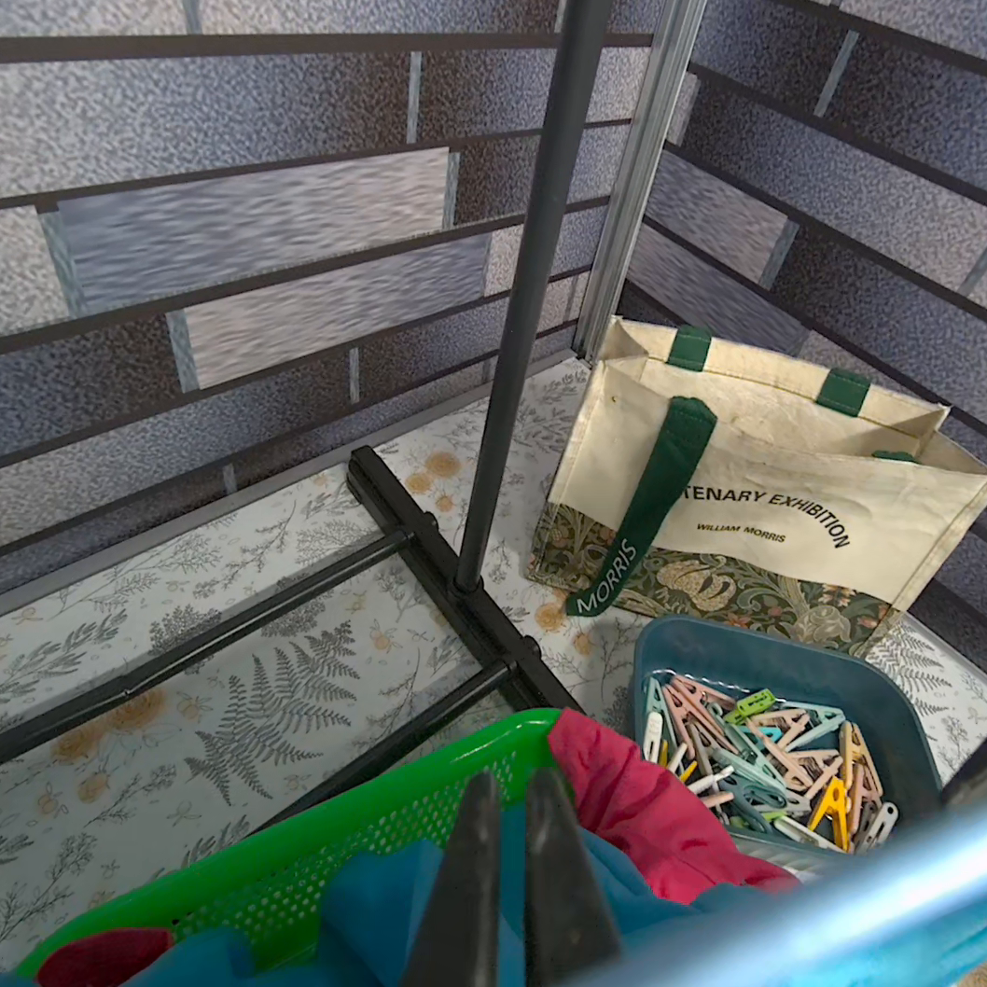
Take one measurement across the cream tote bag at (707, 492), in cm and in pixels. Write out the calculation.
Actual span ≈ 33.5 cm
Opposite edges: (565, 453), (944, 559)
Span in the image = sqrt((944 - 565)^2 + (559 - 453)^2) = 394 px
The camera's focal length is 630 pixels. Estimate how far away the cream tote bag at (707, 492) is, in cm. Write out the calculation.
Depth = focal length * actual span / span in the image = 630 * 33.5 / 394 = 53.6 cm
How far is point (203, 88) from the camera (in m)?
0.45
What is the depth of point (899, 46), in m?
0.58
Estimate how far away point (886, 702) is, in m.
0.54
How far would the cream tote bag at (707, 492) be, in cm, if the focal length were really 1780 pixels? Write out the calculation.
Depth = focal length * actual span / span in the image = 1780 * 33.5 / 394 = 151.3 cm
